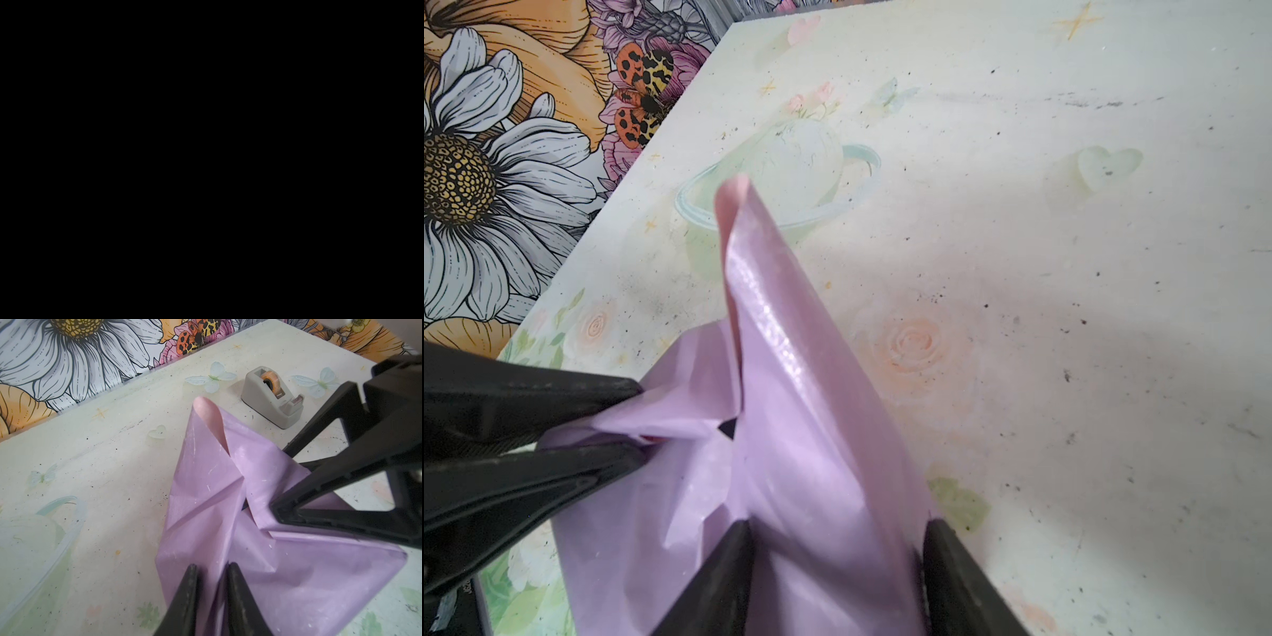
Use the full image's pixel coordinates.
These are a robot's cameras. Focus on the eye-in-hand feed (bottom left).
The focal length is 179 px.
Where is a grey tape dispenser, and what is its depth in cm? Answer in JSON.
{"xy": [271, 396], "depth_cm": 32.1}
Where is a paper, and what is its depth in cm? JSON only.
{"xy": [213, 484], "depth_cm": 10.3}
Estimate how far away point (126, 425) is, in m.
0.347
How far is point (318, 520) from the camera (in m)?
0.107
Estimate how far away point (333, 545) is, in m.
0.107
